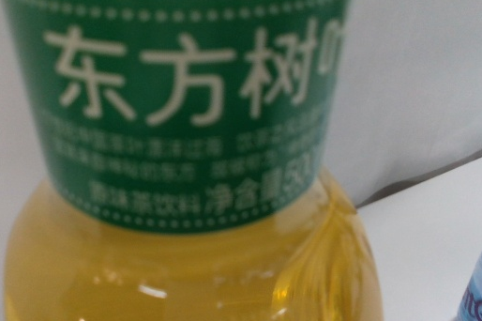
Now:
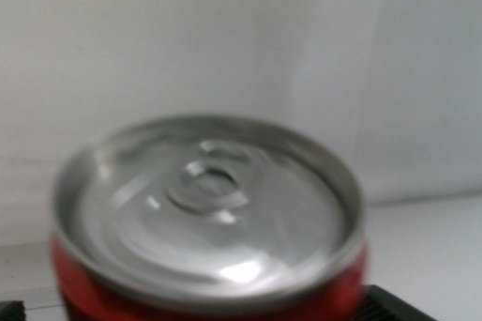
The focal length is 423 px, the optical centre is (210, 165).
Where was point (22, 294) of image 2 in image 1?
out of view
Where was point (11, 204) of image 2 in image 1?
out of view
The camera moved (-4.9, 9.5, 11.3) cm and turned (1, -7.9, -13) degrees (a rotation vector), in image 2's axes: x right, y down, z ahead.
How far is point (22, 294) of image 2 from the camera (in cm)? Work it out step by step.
In image 1: out of view, so can't triangulate
Depth ~ 21.7 cm
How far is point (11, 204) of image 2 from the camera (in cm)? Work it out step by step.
In image 1: out of view, so can't triangulate
Depth ~ 22.0 cm
